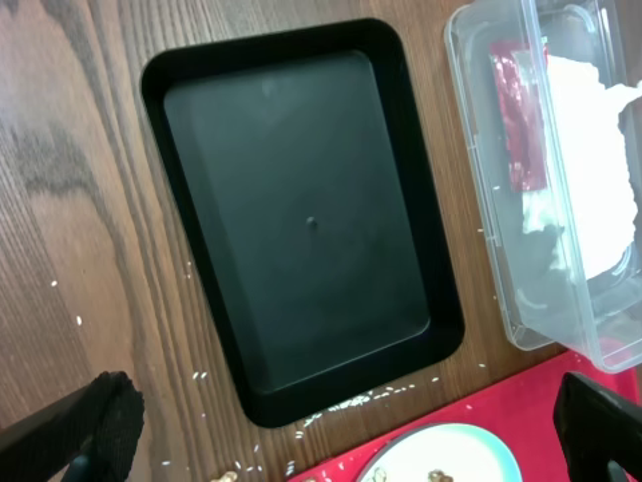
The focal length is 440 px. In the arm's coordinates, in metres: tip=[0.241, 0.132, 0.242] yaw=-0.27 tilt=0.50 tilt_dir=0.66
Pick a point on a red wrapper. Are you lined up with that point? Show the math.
Red wrapper: at (510, 52)
Where the gripper would land: (245, 265)
Error right in the image ≈ 0.228 m
Error up in the image ≈ 0.184 m
Image right, in the arm's axes = (cos(yaw), sin(yaw)) = (cos(-0.27), sin(-0.27)) = (0.964, -0.267)
Image up, in the arm's axes = (-sin(yaw), cos(yaw)) = (0.267, 0.964)
Move = error right · image right + error up · image up = 0.228 · (0.964, -0.267) + 0.184 · (0.267, 0.964) = (0.269, 0.116) m
New position = tip + move = (0.241, 0.132) + (0.269, 0.116) = (0.510, 0.248) m
Distance to move = √(0.269² + 0.116²) = 0.293 m
Lined up (within 0.02 m)? 0.293 ≥ 0.02, so no
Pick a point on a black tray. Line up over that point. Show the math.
Black tray: at (284, 115)
Where the gripper would land: (245, 265)
Error right in the image ≈ 0.031 m
Error up in the image ≈ 0.117 m
Image right, in the arm's axes = (cos(yaw), sin(yaw)) = (cos(-0.27), sin(-0.27)) = (0.964, -0.267)
Image up, in the arm's axes = (-sin(yaw), cos(yaw)) = (0.267, 0.964)
Move = error right · image right + error up · image up = 0.031 · (0.964, -0.267) + 0.117 · (0.267, 0.964) = (0.061, 0.105) m
New position = tip + move = (0.241, 0.132) + (0.061, 0.105) = (0.302, 0.237) m
Distance to move = √(0.061² + 0.105²) = 0.121 m
Already lined up (within 0.02 m)? 0.121 ≥ 0.02, so no
